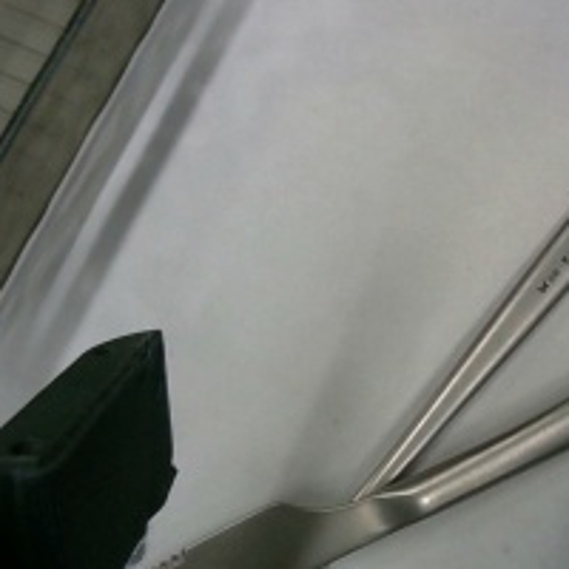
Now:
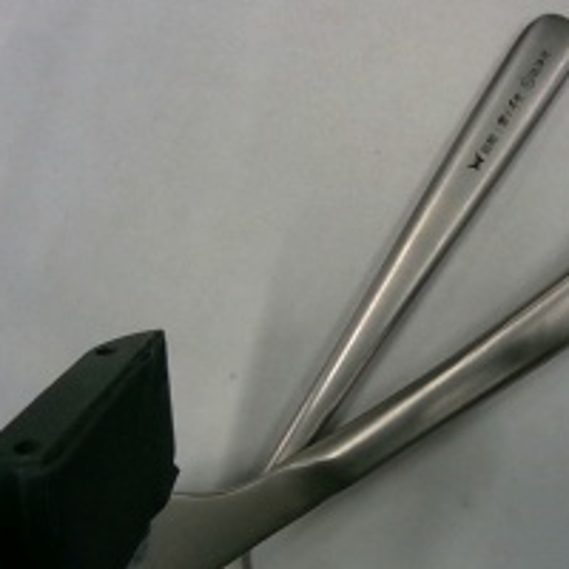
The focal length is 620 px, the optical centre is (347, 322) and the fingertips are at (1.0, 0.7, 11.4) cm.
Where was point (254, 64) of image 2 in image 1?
[384, 190]
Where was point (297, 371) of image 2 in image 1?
[386, 424]
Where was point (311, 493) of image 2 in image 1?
[387, 522]
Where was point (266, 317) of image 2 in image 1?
[368, 379]
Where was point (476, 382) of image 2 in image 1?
[527, 452]
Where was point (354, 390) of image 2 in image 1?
[432, 446]
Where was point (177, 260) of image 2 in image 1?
[306, 326]
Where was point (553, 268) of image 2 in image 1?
out of view
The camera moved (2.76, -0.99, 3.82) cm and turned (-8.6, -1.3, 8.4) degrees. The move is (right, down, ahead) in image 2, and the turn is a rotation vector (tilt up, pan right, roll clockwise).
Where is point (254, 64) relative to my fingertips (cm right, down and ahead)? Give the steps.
In image 1: (384, 190)
Lens distortion: small
With the camera's turn undone = (384, 190) rotated by (8.6, 1.3, -8.4) degrees = (372, 83)
Parallax in x = 372 - 254 = 118 px
Pixels from centre = 372 - 347 = 25 px
Depth = (focal length * move right - pixels from centre * move ahead) / parallax = (620 * 2.76 - 25 * 3.82) / 118 = (1711.2 - 95.5) / 118 = 1615.7 / 118 = 13.7 cm
Right of the camera = (x - centre x) * depth / focal length = (254 - 347) * 13.7 / 620 = -2.1 cm
Down from the camera = (y - centre y) * depth / focal length = (64 - 322) * 13.7 / 620 = -5.7 cm
From the fingertips = (right, down, depth) - fingertips = (-2.1, -5.7, 13.7) - (1.0, 0.7, 11.4) = (-3.1, -6.4, 2.3) cm
Between the fingers? no
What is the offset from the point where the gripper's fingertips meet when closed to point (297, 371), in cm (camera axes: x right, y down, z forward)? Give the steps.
In image 1: (386, 424)
Lens distortion: small
With the camera's turn undone = (386, 424) rotated by (8.6, 1.3, -8.4) degrees = (407, 323)
Parallax in x = 407 - 297 = 110 px
Pixels from centre = 407 - 347 = 60 px
Depth = (focal length * move right - pixels from centre * move ahead) / parallax = (620 * 2.76 - 60 * 3.82) / 110 = (1711.2 - 229.2) / 110 = 1482 / 110 = 13.5 cm
Right of the camera = (x - centre x) * depth / focal length = (297 - 347) * 13.5 / 620 = -1.1 cm
Down from the camera = (y - centre y) * depth / focal length = (371 - 322) * 13.5 / 620 = 1.1 cm
From the fingertips = (right, down, depth) - fingertips = (-1.1, 1.1, 13.5) - (1.0, 0.7, 11.4) = (-2.1, 0.4, 2.1) cm
Between the fingers? no
